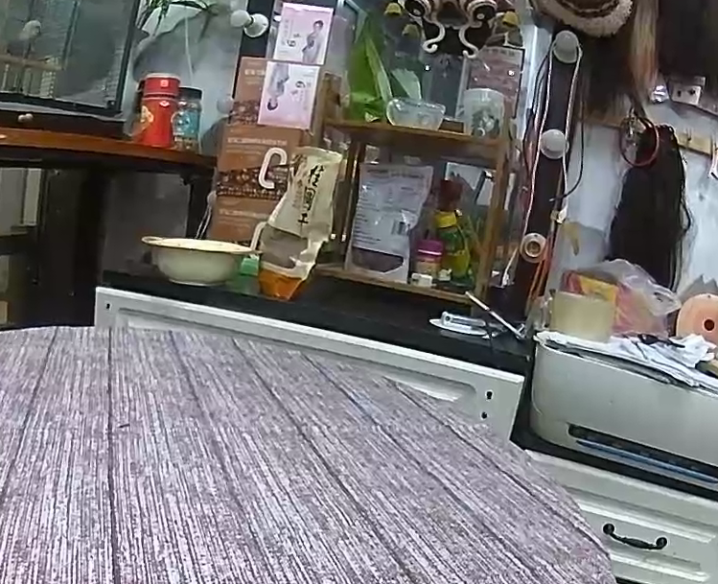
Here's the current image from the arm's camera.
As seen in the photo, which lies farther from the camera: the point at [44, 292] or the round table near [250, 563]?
The point at [44, 292].
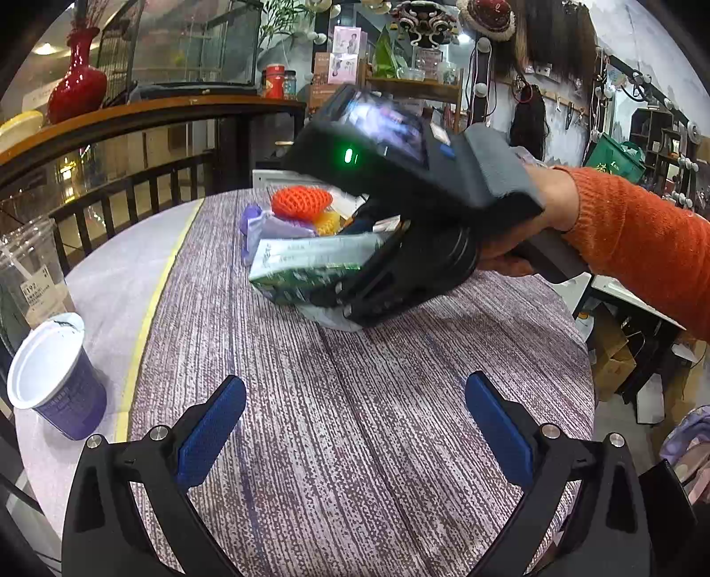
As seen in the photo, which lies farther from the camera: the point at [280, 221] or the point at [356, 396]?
The point at [280, 221].
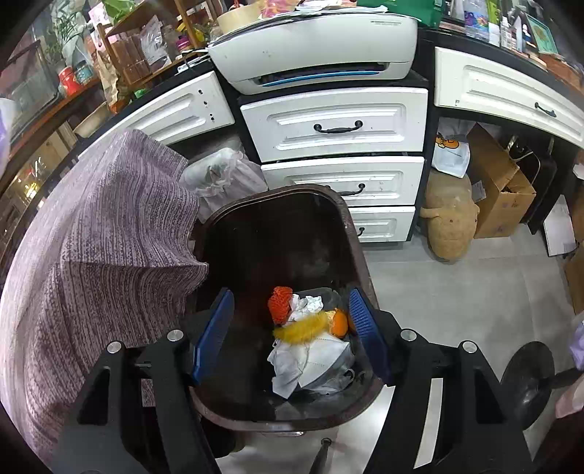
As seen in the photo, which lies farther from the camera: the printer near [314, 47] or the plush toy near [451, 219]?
The plush toy.
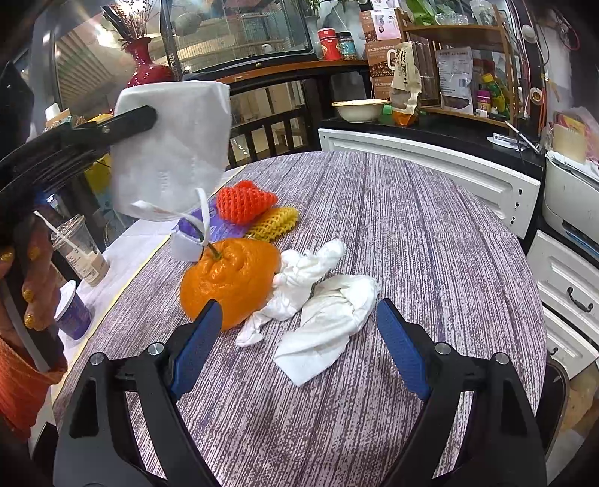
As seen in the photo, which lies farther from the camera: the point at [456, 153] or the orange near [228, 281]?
The point at [456, 153].
